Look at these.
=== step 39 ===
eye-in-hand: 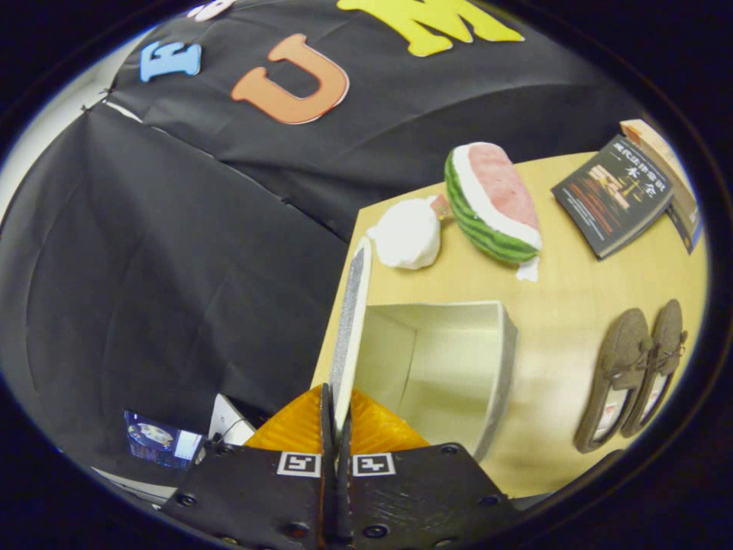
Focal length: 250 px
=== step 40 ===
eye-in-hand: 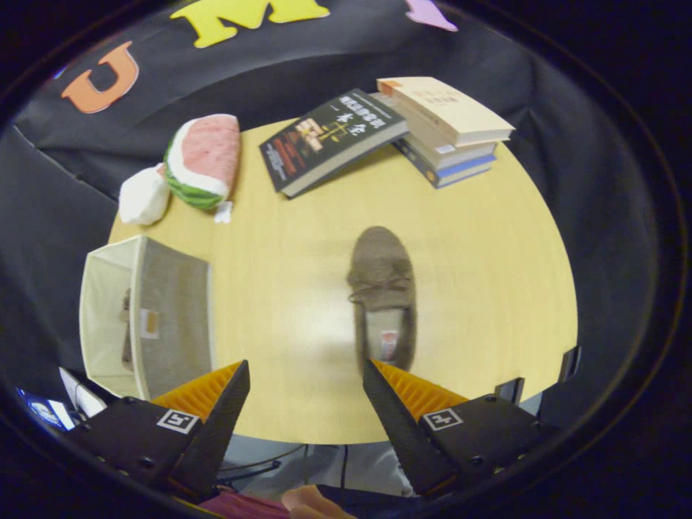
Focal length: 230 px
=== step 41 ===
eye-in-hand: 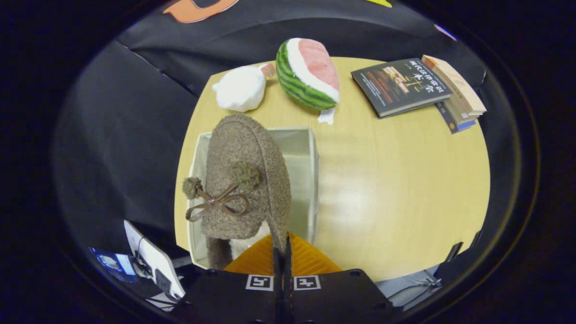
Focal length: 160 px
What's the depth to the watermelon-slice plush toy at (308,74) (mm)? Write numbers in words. Two hundred eighty-four millimetres.
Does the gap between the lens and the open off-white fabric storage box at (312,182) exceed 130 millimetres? Yes.
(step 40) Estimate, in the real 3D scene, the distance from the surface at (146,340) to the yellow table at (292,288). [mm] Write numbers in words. Two hundred thirty-one millimetres.
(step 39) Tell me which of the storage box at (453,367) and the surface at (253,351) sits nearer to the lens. The storage box at (453,367).
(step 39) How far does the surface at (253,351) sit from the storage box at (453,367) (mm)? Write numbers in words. Eight hundred one millimetres.
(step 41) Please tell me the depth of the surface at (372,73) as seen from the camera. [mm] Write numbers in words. Three hundred twenty millimetres.
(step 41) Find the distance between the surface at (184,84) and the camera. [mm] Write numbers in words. Six hundred fifty-six millimetres.
